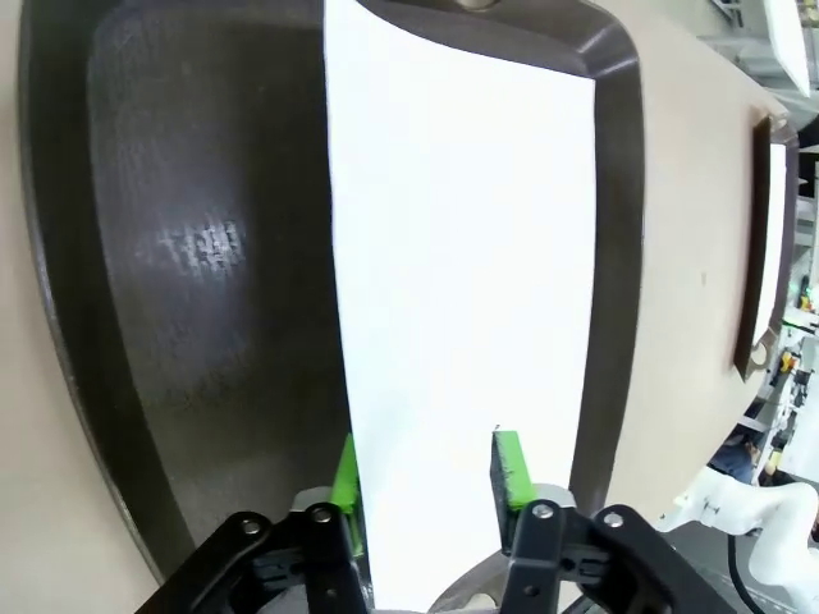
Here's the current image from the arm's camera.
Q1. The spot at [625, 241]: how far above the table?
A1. Its height is 2.5cm.

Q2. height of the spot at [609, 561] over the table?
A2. Its height is 13.5cm.

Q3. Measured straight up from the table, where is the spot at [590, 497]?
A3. It's 2.5cm up.

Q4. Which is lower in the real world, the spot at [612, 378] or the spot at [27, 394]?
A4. It's the spot at [27, 394].

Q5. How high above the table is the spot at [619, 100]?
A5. Its height is 2.2cm.

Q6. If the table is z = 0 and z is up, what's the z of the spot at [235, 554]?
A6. It's 9.1cm up.

